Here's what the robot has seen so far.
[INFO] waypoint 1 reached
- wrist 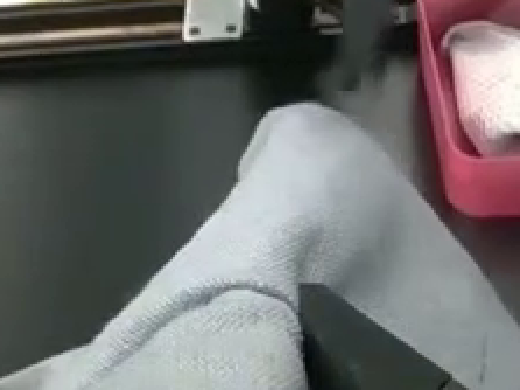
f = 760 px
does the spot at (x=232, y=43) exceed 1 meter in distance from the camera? no
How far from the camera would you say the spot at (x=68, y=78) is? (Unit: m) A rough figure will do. 0.64 meters
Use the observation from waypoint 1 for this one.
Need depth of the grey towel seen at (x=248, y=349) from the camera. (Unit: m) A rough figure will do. 0.08 meters
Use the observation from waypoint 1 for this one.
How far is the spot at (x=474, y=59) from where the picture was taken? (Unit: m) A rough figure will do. 0.56 meters
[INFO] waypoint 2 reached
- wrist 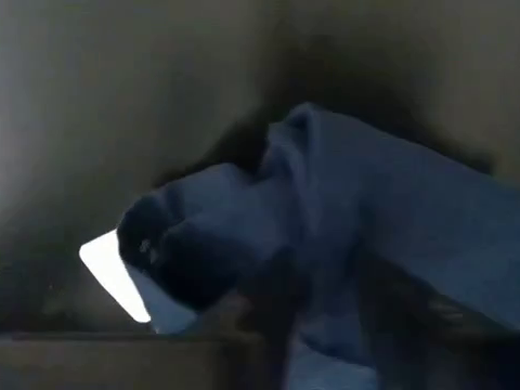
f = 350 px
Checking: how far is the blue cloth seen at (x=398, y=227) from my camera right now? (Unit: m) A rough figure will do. 0.11 meters
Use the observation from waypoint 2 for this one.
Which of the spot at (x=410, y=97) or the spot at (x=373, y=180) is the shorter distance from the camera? the spot at (x=373, y=180)
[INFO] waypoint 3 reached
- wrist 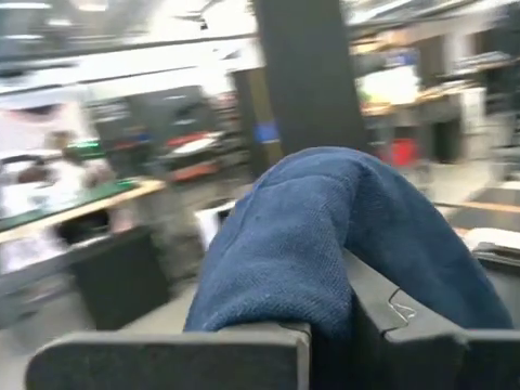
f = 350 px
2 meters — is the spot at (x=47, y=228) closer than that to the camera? no
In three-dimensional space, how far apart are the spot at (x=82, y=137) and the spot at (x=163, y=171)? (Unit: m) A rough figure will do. 0.69 meters
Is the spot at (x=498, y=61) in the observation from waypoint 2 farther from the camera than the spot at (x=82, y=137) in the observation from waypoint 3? no
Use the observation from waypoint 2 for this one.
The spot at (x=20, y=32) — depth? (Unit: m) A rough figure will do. 0.13 meters
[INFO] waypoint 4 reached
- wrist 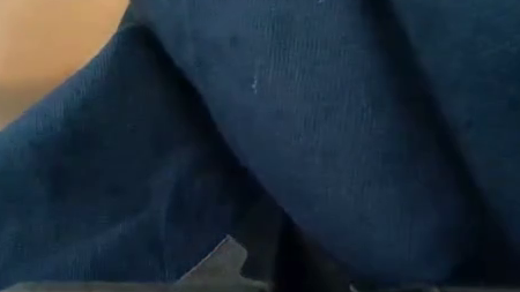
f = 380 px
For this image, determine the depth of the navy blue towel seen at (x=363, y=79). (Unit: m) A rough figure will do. 0.07 meters
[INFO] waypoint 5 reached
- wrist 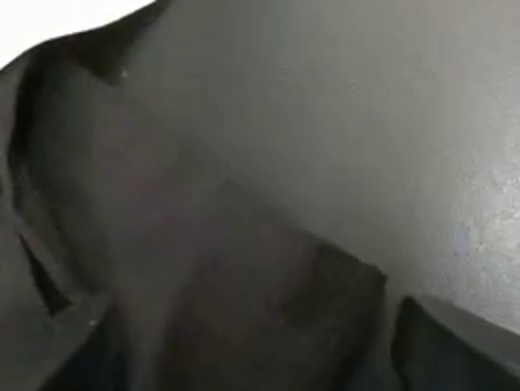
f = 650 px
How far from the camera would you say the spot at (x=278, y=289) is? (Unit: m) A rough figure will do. 0.10 meters
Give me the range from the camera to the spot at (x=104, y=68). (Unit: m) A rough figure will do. 0.12 meters
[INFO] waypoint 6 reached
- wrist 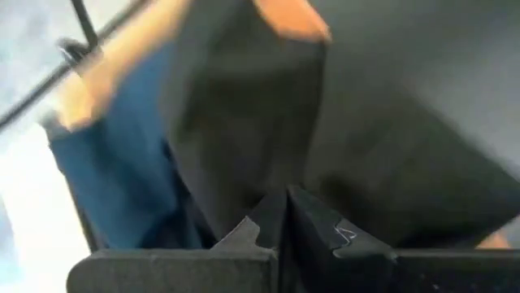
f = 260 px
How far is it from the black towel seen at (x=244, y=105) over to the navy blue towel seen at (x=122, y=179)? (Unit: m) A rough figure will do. 0.10 meters
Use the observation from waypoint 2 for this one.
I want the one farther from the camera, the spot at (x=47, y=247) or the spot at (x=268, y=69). the spot at (x=47, y=247)
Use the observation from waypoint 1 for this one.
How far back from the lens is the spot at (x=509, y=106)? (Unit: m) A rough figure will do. 0.50 meters
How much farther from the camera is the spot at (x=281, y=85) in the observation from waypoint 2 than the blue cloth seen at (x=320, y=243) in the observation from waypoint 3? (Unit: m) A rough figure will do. 0.05 meters
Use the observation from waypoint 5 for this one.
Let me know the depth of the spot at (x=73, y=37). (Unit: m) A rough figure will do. 0.12 meters
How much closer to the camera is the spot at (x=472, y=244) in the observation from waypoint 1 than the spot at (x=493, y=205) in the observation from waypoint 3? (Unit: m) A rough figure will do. 0.48 meters
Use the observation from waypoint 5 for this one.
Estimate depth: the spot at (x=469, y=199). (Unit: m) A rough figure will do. 0.11 meters
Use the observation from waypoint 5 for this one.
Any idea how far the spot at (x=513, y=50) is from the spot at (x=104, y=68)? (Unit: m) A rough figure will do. 0.07 meters
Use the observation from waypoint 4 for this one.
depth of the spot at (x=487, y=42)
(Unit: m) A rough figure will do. 0.06 meters
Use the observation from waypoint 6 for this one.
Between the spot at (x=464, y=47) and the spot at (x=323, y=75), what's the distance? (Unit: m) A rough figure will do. 0.10 meters
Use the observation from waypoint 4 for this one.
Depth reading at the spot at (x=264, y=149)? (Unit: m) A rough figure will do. 0.08 meters
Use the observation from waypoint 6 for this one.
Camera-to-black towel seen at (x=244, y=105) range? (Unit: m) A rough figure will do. 0.17 meters
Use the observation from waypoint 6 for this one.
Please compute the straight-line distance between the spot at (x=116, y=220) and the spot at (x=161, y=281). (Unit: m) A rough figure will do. 0.16 meters
